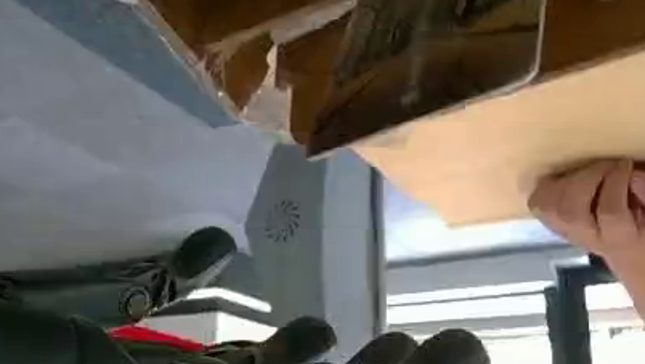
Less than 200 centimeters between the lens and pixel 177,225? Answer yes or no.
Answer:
No
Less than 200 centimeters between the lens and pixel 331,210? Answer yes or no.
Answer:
Yes
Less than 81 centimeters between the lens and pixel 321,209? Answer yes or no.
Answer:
No
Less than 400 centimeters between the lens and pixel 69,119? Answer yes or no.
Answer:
Yes
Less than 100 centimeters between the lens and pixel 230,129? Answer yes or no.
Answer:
No
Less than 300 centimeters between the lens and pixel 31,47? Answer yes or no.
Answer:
Yes
